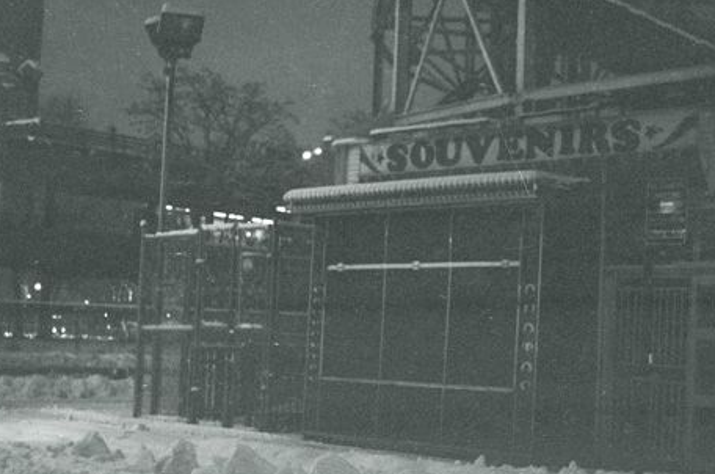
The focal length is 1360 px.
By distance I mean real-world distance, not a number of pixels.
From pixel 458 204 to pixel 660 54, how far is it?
26.5 ft

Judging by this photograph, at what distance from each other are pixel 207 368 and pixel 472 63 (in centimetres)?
1092

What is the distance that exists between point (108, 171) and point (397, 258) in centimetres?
3921

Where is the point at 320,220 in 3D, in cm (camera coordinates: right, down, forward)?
(-48, -21, 1761)

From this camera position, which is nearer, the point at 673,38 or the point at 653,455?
the point at 653,455

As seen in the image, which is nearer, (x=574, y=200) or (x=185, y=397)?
(x=574, y=200)

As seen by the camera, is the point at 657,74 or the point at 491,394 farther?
the point at 657,74

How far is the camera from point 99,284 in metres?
72.5

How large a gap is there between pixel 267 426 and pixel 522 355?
15.0ft

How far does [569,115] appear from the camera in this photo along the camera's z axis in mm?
18445

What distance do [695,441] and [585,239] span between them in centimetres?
250

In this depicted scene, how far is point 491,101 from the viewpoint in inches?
874

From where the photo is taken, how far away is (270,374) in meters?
18.2

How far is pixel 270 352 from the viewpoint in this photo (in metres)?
18.1

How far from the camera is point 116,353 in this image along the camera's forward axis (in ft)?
129

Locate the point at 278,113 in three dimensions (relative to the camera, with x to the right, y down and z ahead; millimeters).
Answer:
(-3373, -5245, 57970)

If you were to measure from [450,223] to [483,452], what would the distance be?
8.88ft

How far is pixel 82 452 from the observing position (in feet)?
46.1

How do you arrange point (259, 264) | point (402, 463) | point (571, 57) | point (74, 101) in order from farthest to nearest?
1. point (74, 101)
2. point (571, 57)
3. point (259, 264)
4. point (402, 463)

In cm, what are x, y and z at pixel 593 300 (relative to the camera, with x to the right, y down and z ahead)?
(257, 69, 1476)

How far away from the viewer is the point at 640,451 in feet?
46.4

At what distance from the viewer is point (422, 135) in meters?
19.5

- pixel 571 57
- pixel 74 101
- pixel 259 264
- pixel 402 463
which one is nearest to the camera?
pixel 402 463
